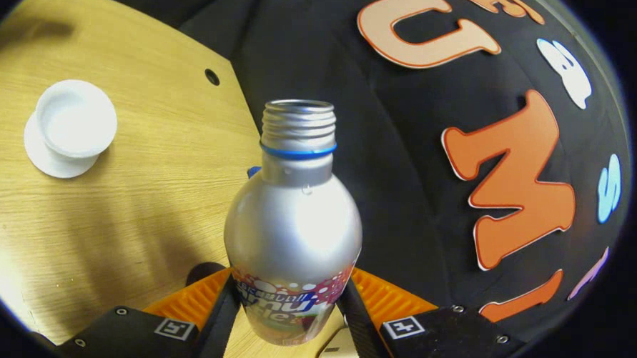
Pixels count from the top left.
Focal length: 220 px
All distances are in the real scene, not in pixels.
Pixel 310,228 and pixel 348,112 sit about 0.41 metres from each other.
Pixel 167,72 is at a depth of 0.30 metres.
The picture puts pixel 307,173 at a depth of 0.08 metres.
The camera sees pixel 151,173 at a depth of 0.23 metres.
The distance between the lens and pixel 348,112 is 0.44 metres.
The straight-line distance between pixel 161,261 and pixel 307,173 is 0.24 metres.
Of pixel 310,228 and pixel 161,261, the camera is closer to pixel 310,228.
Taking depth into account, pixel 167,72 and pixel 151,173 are 0.27 metres apart.
